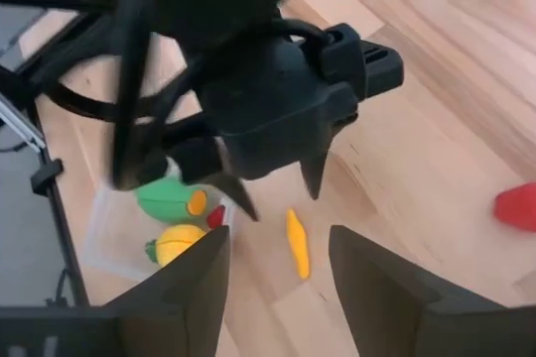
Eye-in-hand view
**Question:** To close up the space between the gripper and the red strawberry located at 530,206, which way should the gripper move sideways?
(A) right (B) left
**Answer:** (A)

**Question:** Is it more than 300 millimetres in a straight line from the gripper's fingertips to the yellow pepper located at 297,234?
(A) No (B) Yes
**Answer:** (A)

